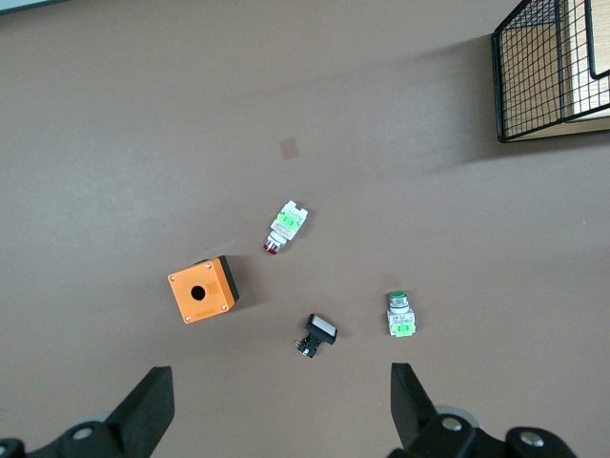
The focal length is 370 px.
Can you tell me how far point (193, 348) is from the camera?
1.997 feet

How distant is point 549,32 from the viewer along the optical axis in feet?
1.362

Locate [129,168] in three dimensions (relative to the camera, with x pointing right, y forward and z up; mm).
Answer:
(-284, 584, 103)

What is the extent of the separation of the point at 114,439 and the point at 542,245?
0.606 meters

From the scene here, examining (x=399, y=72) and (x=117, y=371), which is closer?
(x=399, y=72)

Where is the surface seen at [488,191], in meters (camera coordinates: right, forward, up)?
(0.269, 0.548, 0.062)

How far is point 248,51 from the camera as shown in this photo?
21.72 inches

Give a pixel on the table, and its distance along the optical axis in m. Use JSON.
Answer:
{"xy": [282, 410], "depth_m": 0.609}

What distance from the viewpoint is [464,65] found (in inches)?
20.94

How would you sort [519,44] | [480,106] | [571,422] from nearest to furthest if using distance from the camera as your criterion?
[519,44]
[480,106]
[571,422]

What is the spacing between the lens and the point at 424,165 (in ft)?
1.807

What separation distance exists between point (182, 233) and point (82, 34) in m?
0.342

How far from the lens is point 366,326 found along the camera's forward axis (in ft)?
1.914

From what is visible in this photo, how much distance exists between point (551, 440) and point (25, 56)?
77.4cm

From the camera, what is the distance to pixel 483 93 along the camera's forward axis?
0.534 m

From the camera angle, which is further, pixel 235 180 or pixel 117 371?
pixel 117 371

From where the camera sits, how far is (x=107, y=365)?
62.3 centimetres

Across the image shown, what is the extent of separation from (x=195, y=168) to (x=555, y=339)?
0.616 m
